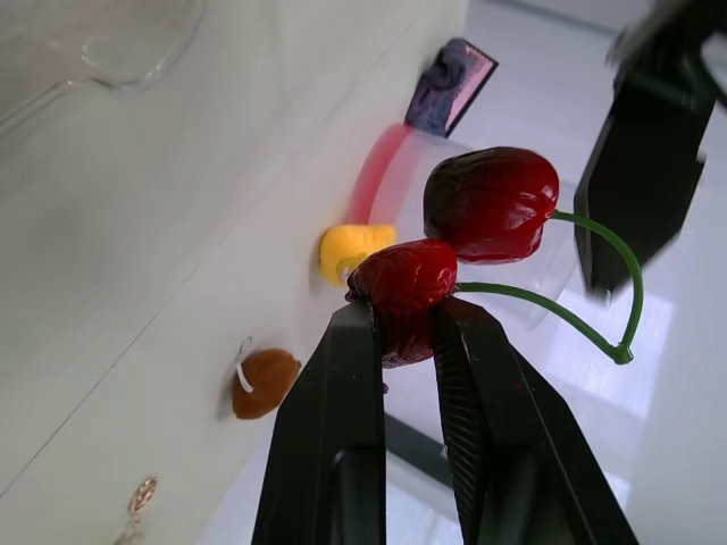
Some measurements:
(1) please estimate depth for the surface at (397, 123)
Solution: 0.568m.
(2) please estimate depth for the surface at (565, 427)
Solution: 0.063m.
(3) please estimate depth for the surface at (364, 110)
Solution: 0.461m.
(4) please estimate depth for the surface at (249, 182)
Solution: 0.324m.
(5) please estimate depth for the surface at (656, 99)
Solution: 0.133m.
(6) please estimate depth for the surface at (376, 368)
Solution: 0.071m.
